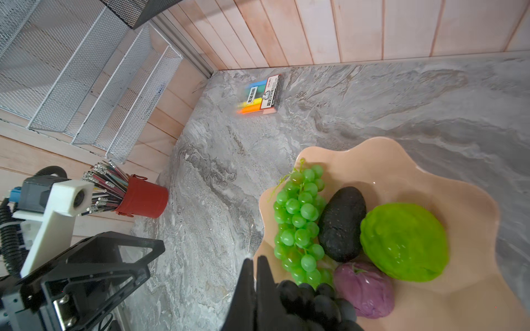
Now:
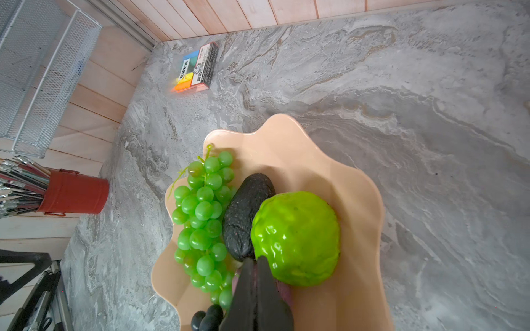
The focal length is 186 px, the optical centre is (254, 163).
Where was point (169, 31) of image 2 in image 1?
[230, 62]
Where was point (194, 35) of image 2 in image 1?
[253, 67]
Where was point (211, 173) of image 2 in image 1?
[308, 182]
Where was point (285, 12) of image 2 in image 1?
[351, 53]
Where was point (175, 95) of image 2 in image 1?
[240, 116]
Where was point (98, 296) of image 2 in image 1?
[161, 295]
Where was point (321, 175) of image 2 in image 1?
[420, 190]
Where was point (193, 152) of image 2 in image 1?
[264, 166]
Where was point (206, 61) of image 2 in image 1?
[275, 89]
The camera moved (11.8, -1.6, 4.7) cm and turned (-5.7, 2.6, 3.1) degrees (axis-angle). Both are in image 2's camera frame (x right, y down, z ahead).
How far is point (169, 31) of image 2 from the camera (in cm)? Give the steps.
Same point in image 1: (230, 62)
Lens distortion: small, but non-square pixels can throw off triangulation
Depth ≈ 52.6 cm
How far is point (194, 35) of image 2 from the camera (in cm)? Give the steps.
Same point in image 1: (253, 67)
Lens distortion: small, but non-square pixels can throw off triangulation
Depth ≈ 48.8 cm
